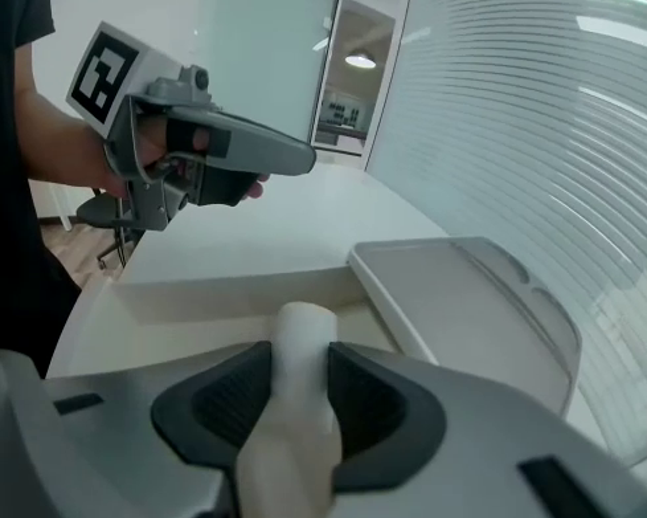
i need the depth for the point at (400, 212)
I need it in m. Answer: roughly 0.486 meters
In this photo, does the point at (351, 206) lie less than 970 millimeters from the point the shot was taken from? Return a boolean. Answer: true
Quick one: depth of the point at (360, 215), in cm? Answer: roughly 41.8 centimeters
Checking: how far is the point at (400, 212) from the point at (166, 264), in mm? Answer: roughly 495 millimeters
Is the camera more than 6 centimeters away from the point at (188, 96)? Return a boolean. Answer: true
